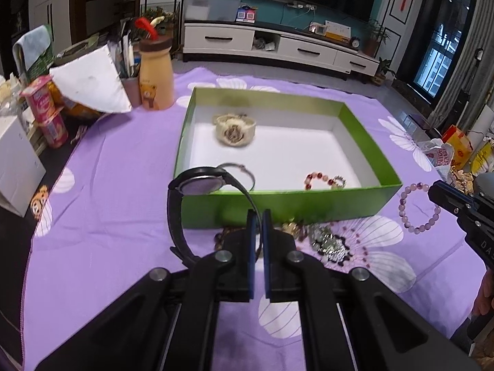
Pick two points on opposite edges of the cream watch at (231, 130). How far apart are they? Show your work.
Physical span ≈ 6.3 cm
Edge pixels: (215, 130), (255, 130)
Span in pixels = 255 − 215 = 40 px
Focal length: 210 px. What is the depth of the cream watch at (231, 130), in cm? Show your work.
Distance from the camera = focal length × physical span ÷ span in pixels = 210 × 6.3 ÷ 40 = 33.1 cm
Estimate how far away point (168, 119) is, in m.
0.359
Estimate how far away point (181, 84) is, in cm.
46.2
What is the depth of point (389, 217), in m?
0.283
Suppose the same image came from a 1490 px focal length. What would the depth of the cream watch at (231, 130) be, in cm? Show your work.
Distance from the camera = focal length × physical span ÷ span in pixels = 1490 × 6.3 ÷ 40 = 234.7 cm
